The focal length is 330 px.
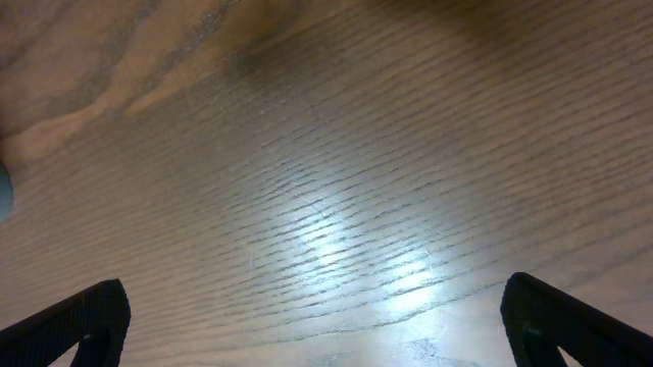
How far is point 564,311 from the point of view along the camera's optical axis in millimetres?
66

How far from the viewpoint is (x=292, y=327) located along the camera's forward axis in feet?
0.68

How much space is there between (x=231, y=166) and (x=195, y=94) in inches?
1.57

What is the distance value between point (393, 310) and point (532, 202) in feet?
0.31

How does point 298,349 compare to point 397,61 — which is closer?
point 397,61

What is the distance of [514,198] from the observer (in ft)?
0.51

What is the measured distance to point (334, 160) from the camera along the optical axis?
164 millimetres

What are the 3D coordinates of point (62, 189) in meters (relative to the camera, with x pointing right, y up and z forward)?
(-0.159, -0.004, 0.200)

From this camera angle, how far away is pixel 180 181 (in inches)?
7.22

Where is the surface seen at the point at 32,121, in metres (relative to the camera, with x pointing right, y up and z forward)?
(-0.165, 0.034, 0.186)

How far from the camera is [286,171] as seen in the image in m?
0.17

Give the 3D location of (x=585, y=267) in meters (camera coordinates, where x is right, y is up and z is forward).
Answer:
(0.129, -0.042, 0.162)

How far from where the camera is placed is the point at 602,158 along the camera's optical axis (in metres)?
0.14

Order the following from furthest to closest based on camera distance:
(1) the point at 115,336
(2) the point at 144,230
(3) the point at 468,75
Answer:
(2) the point at 144,230 > (3) the point at 468,75 > (1) the point at 115,336

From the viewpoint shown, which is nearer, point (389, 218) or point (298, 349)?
point (389, 218)

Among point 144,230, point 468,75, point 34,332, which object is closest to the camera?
point 34,332

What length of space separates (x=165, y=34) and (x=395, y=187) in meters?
0.13

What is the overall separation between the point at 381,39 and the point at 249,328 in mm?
188

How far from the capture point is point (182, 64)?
0.522 ft

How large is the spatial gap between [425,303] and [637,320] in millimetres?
103

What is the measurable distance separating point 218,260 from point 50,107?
12.6 centimetres

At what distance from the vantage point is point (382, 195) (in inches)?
6.54
